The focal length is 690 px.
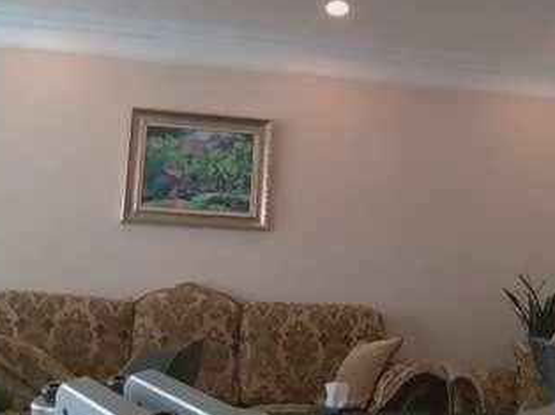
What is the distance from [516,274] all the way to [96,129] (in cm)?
252.8

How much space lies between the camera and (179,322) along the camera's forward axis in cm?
343.2

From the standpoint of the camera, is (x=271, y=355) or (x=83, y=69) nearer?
(x=271, y=355)

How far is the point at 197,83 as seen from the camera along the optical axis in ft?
12.886

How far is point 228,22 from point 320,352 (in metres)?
1.882

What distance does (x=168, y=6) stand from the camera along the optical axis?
372.9cm

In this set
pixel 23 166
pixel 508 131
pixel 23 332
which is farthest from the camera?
pixel 508 131

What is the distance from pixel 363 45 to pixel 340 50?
0.142 meters

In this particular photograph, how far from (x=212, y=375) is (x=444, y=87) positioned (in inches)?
86.41

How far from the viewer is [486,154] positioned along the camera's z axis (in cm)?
409.5

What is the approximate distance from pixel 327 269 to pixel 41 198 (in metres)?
1.563

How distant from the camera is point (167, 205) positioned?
12.438 feet

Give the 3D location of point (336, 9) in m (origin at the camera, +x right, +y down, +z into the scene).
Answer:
(0.318, -1.053, 3.637)

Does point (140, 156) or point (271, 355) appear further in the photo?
point (140, 156)

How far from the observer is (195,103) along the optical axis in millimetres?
3907

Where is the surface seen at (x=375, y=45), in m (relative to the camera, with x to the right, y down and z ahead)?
(0.587, -0.969, 4.064)

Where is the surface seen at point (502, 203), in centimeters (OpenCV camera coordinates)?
(135.5, -2.0, 405.3)

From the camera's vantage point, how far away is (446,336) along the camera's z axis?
151.90 inches

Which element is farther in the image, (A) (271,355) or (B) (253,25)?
(B) (253,25)

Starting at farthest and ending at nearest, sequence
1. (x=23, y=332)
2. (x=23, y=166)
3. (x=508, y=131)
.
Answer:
(x=508, y=131)
(x=23, y=166)
(x=23, y=332)

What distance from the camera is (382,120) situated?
13.253 feet

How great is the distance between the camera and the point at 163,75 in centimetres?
391.2

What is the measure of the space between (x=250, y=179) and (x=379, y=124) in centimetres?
83.4
